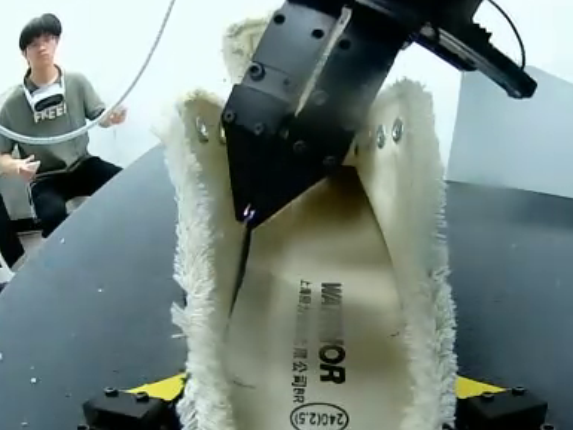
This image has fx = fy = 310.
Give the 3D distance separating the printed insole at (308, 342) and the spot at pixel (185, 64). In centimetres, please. Roughly 158.5 cm.
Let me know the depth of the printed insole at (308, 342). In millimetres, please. 101 mm or so.
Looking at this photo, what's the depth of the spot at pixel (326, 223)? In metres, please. Looks like 0.151 m.
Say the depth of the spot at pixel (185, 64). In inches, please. About 54.0 in from the camera.
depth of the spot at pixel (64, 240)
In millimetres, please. Its depth is about 224 mm.
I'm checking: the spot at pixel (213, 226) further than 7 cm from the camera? Yes.
